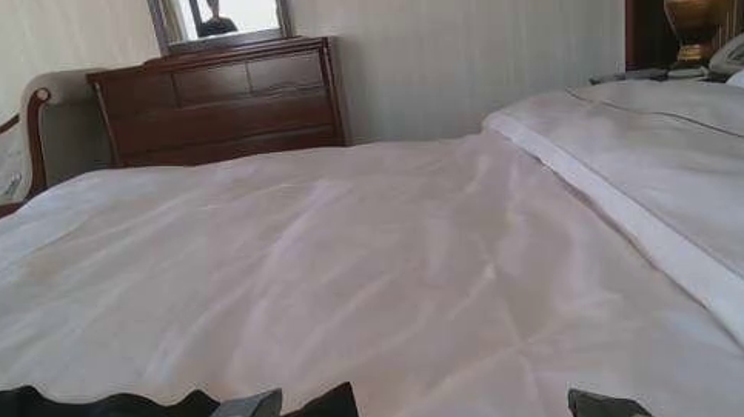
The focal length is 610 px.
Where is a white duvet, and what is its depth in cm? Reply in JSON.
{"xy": [464, 280], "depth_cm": 60.3}
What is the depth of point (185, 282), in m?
0.70
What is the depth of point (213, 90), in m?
2.84
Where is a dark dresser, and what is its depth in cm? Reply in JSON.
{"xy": [187, 108], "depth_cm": 286.2}
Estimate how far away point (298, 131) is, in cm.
290.6
